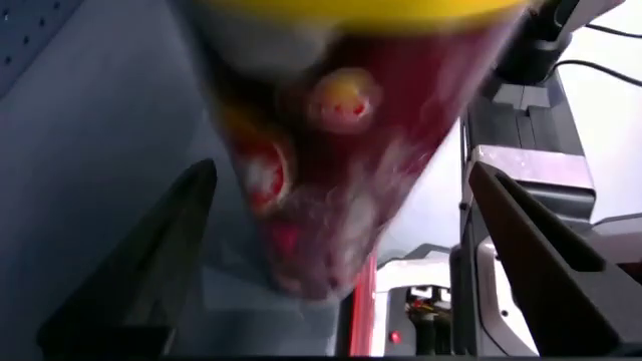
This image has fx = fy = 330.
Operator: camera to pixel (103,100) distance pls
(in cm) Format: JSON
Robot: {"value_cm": 27.4}
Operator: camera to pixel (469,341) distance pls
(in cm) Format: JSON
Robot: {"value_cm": 35.3}
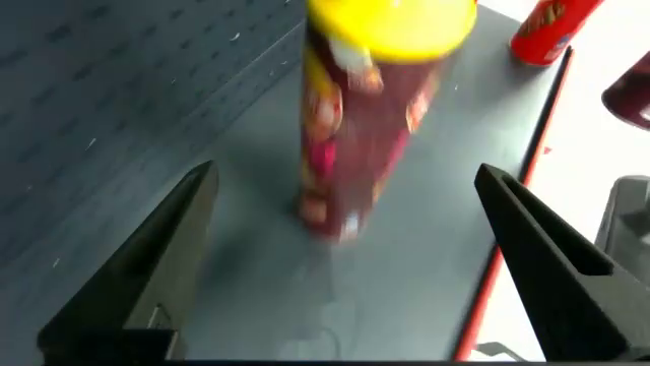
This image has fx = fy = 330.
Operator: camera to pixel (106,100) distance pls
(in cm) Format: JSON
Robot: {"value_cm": 21.7}
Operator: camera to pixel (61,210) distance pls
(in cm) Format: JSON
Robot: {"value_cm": 22.7}
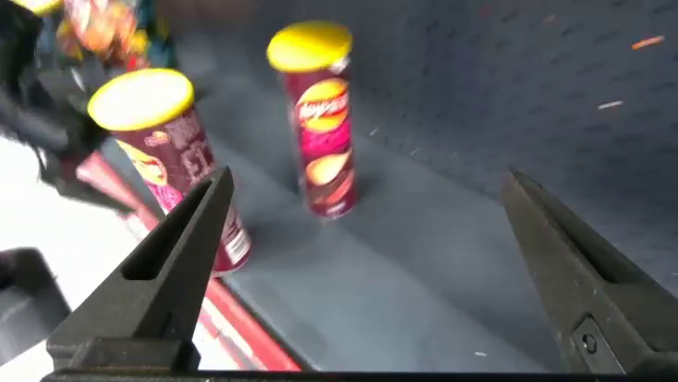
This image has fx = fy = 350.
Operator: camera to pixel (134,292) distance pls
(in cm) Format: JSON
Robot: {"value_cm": 7.0}
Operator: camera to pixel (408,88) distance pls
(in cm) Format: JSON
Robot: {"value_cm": 42.9}
